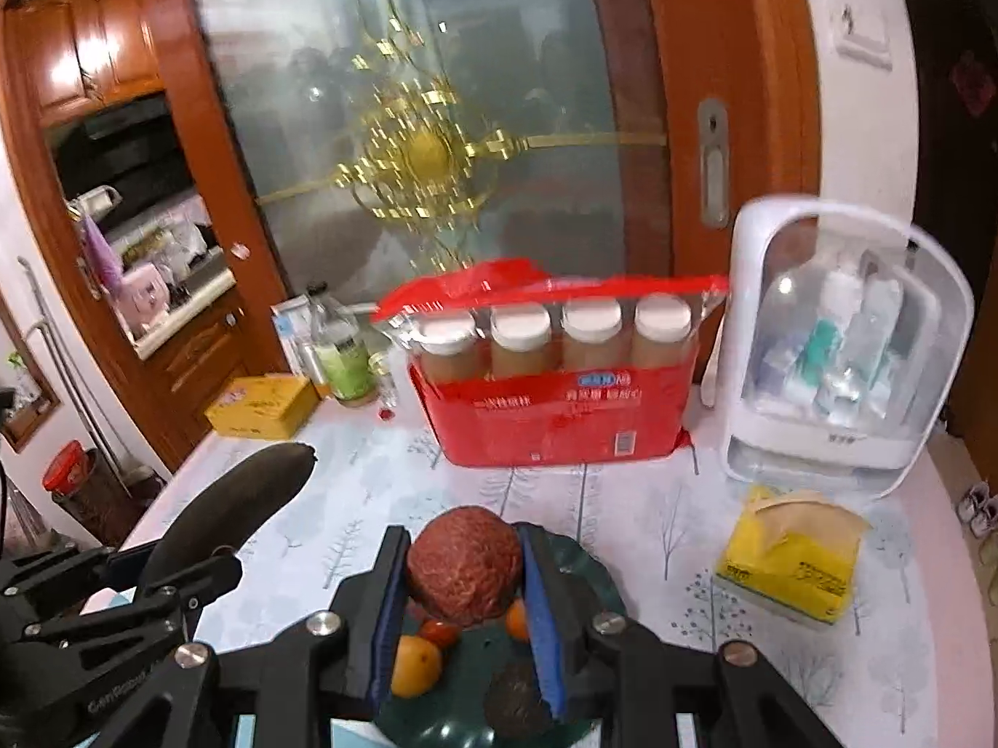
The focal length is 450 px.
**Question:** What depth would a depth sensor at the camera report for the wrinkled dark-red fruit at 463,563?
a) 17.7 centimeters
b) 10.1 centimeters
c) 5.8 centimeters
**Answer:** b

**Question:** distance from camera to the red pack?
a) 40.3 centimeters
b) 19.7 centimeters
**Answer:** a

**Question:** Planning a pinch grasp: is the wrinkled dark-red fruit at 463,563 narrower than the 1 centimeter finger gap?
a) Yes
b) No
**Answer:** b

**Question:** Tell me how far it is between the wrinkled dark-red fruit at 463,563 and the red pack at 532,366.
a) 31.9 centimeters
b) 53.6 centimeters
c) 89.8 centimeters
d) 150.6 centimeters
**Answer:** a

